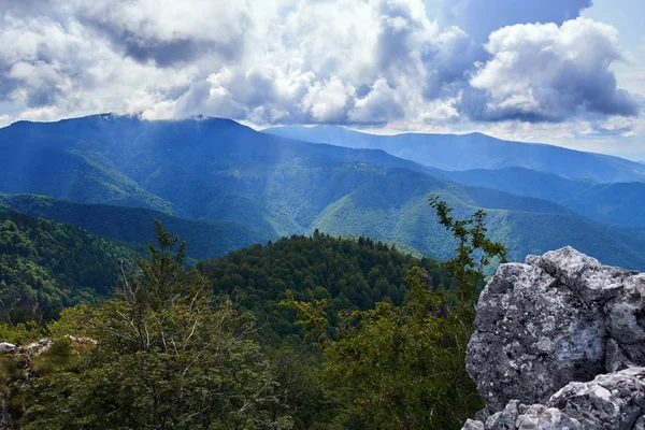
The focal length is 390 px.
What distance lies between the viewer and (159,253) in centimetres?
3509

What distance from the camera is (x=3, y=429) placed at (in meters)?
13.7

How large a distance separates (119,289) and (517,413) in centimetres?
1687

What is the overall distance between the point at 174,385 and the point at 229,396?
3376 mm

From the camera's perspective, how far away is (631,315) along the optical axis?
938cm

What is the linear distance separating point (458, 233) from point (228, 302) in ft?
34.4

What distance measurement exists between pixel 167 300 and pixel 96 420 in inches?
644

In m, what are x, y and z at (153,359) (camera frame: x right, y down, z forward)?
(-5.34, 4.56, 12.34)

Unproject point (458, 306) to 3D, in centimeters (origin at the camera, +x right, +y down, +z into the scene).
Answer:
(525, 355, 1512)

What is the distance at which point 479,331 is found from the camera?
455 inches

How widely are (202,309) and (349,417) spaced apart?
413 inches

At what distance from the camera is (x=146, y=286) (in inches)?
1222

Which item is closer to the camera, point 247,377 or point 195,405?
point 195,405

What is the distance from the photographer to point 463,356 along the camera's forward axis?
13.4 m

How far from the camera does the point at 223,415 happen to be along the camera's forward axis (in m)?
14.6

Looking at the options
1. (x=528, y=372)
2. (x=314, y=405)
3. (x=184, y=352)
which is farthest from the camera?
(x=314, y=405)

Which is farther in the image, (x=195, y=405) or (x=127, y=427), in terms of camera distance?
(x=195, y=405)

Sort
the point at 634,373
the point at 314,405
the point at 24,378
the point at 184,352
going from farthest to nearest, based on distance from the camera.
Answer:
1. the point at 314,405
2. the point at 24,378
3. the point at 184,352
4. the point at 634,373

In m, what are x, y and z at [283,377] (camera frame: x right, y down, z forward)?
(-3.27, 13.58, 32.62)

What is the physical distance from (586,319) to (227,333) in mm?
15137

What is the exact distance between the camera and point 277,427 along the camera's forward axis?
14.0 metres

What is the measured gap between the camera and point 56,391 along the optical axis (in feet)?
42.5

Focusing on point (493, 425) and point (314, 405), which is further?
point (314, 405)
